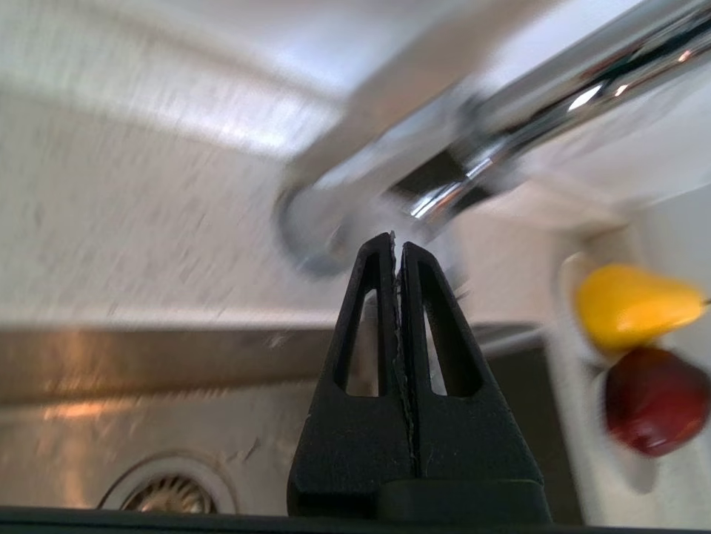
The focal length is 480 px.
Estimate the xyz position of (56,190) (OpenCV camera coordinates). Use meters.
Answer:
(-0.111, -0.029, 0.176)

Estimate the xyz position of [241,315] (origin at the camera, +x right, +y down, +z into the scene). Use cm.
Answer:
(-5.1, 2.1, 21.3)

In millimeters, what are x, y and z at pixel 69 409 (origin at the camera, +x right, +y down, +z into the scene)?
(-200, 99, 329)

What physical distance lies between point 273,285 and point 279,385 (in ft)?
0.78

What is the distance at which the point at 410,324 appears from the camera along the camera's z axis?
0.329ft

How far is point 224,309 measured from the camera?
20.8cm

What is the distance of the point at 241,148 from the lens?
0.24 meters

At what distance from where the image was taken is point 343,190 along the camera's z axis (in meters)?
0.24

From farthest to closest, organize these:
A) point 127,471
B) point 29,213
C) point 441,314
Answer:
point 127,471 > point 29,213 > point 441,314

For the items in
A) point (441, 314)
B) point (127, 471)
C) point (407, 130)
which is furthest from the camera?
point (127, 471)

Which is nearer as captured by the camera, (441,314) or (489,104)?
(441,314)

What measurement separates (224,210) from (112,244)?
0.180ft

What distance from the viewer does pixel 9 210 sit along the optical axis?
6.43 inches

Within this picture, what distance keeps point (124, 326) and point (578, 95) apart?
0.19m

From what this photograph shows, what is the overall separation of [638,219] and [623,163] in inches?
5.43

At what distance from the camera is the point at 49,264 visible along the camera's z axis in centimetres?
16.6

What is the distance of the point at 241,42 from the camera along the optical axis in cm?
19.7

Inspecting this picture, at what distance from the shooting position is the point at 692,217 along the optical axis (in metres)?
0.46

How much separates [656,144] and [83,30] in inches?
14.62

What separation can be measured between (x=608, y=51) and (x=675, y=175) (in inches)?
12.68

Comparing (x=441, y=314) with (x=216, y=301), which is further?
(x=216, y=301)

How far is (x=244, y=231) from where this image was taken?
8.99 inches

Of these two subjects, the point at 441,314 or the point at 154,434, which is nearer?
the point at 441,314
